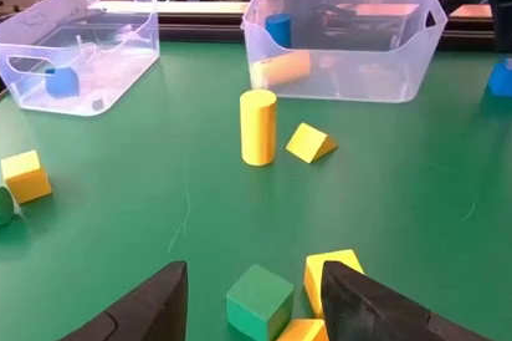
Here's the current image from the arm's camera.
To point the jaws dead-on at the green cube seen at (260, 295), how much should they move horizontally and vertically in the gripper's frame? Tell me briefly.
1.1 centimeters right and 6.9 centimeters down, roughly.
